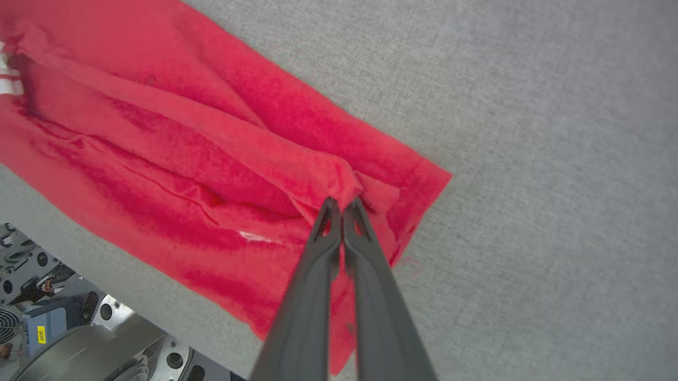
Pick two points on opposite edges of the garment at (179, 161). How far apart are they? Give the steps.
Physical span ≈ 15.1 cm
Edges: (124, 248), (251, 49)
Apparent span = √((251 - 124)² + (248 - 49)²) = 236 px
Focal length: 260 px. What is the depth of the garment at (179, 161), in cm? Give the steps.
Depth = focal length × physical span / apparent span = 260 × 15.1 / 236 = 16.6 cm
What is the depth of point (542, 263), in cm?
14.3
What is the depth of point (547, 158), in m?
0.142
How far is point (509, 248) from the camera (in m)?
0.144
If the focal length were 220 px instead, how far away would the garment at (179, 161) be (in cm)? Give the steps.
Depth = focal length × physical span / apparent span = 220 × 15.1 / 236 = 14.1 cm
